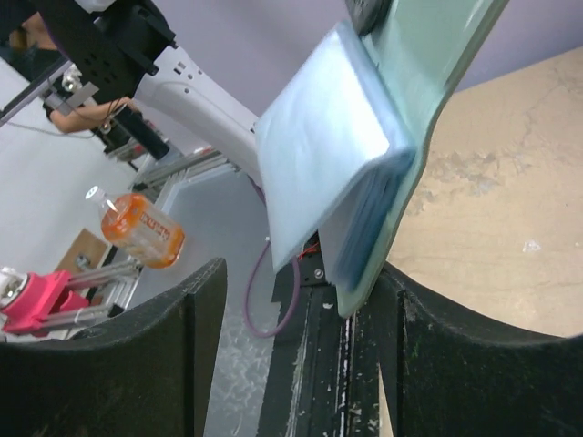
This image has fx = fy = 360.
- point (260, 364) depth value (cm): 49
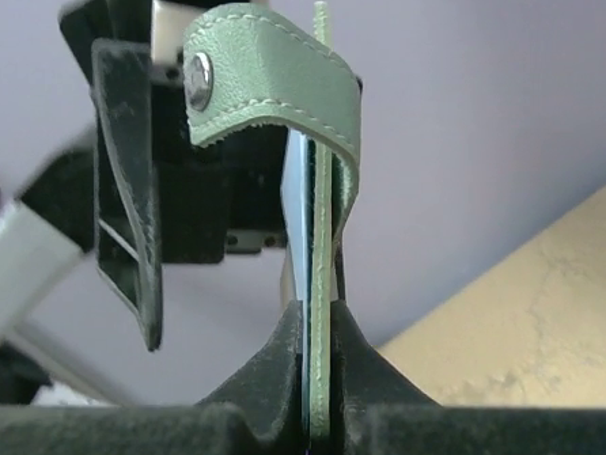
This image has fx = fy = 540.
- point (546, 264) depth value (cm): 64
